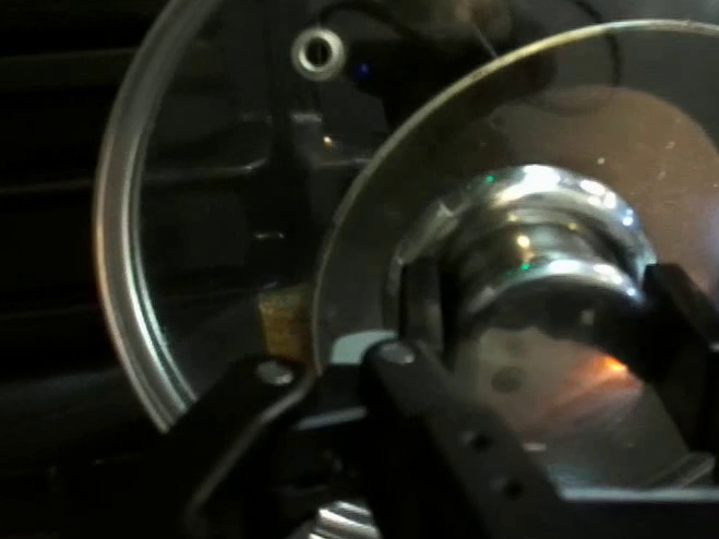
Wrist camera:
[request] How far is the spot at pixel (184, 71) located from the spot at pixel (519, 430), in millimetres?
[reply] 103
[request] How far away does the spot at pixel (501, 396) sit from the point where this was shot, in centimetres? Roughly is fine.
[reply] 15
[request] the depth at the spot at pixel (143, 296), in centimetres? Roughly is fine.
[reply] 20
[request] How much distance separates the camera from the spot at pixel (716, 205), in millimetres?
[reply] 196
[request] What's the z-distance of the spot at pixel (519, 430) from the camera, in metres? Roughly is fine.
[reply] 0.15
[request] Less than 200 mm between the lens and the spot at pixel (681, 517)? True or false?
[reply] True.
